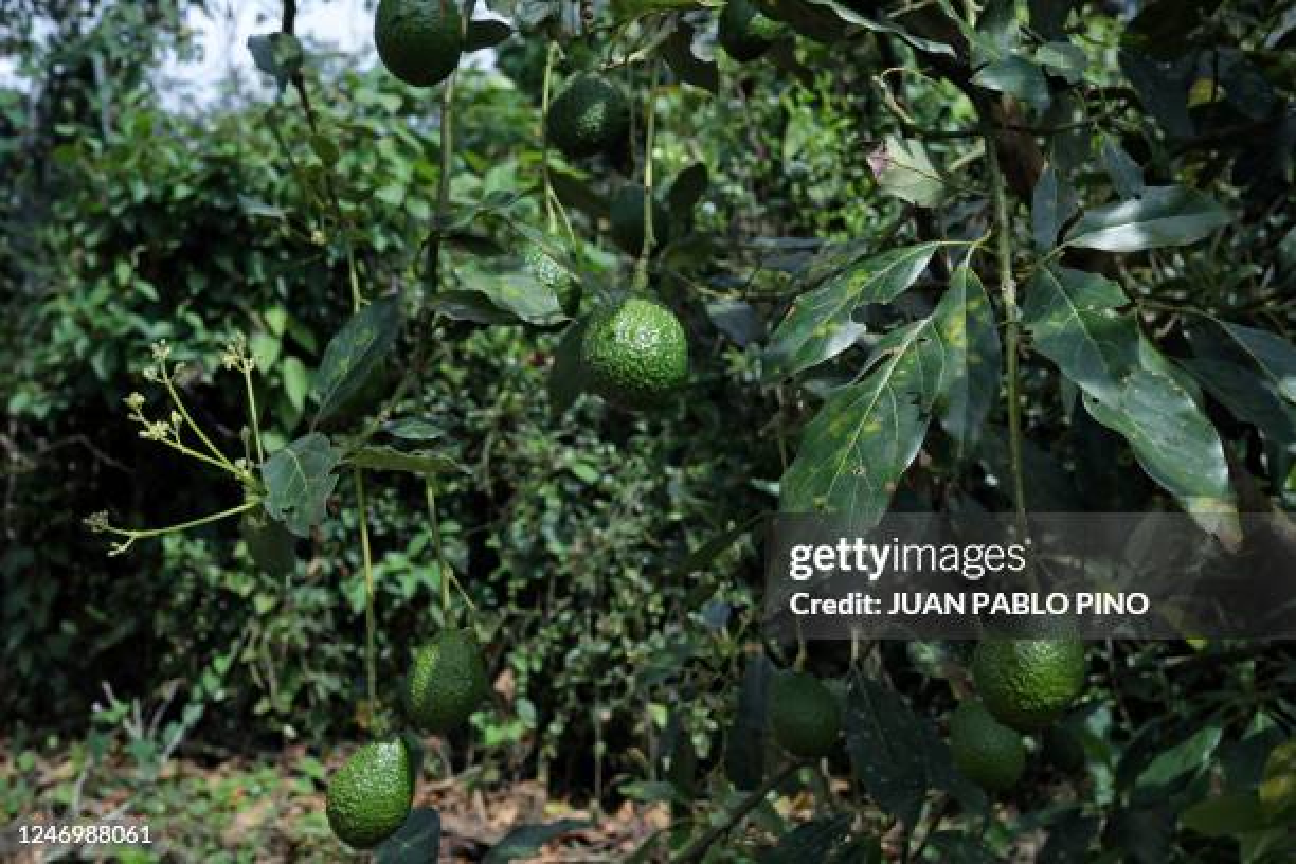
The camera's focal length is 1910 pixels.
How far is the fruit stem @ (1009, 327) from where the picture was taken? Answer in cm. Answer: ~116.1 centimeters
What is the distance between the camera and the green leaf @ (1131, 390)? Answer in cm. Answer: ~113.7 centimeters
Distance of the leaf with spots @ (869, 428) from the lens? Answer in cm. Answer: ~115.6 centimeters
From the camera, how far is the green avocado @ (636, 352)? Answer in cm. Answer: ~124.6 centimeters
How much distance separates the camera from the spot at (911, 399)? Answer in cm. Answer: ~116.9 centimeters
